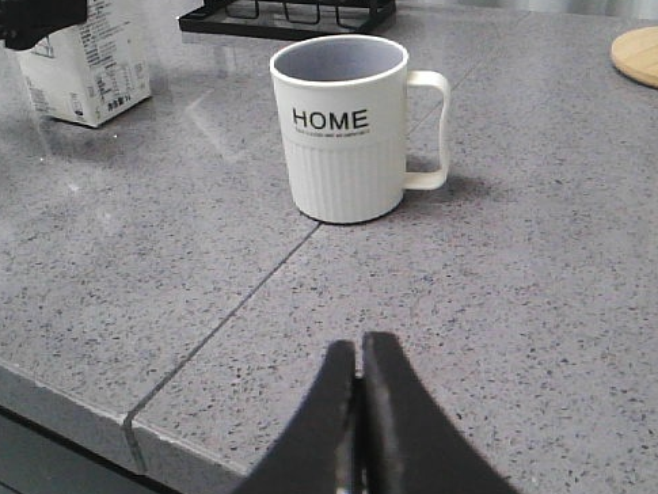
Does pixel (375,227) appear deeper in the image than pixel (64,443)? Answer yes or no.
Yes.
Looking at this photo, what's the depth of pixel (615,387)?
~29.7 cm.
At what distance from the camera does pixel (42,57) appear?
~53.8 cm.
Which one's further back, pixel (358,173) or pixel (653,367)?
Pixel (358,173).
